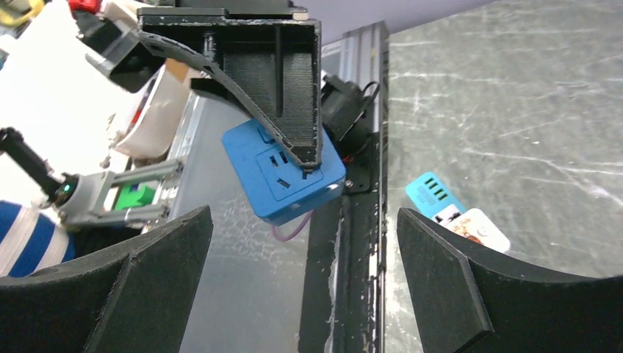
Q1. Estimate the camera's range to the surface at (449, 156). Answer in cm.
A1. 49.2 cm from the camera.

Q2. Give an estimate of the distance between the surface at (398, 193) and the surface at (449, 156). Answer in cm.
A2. Roughly 9.7 cm in a straight line.

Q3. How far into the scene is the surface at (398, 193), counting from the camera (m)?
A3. About 0.505 m.

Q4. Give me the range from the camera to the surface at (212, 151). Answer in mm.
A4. The camera is 780 mm from the surface at (212, 151).

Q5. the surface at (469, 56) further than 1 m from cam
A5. No

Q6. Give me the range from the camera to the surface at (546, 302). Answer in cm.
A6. The depth is 5.5 cm.

